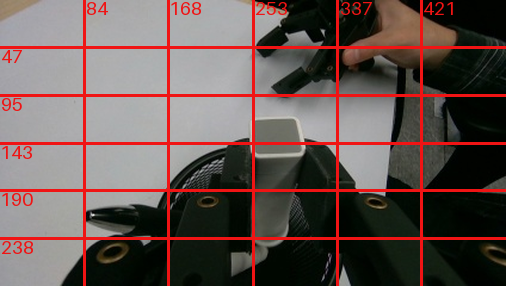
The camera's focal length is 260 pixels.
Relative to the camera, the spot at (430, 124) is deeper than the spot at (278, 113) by 91.7 cm.
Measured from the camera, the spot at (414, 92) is 133.4 cm away.
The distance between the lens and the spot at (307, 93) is 31.9 cm.
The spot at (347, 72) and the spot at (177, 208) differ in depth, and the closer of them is the spot at (177, 208).
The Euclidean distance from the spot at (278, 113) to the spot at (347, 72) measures 12.8 cm.
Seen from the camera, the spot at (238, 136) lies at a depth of 27.4 cm.
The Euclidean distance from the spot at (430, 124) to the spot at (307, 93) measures 118.1 cm.
